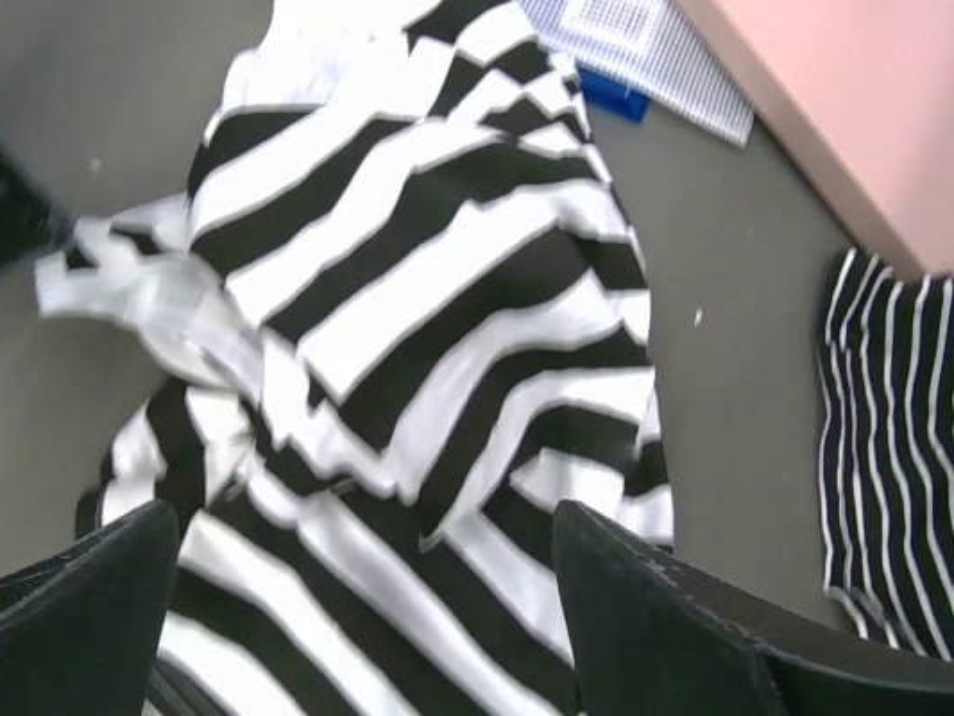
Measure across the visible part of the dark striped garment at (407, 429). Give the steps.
Real span ≈ 20.7 cm
Endpoints: (101, 482), (654, 387)
Apparent span = √((654 - 101)² + (482 - 387)²) = 561 px
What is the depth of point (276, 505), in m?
0.233
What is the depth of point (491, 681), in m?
0.223
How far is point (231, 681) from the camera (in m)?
0.263
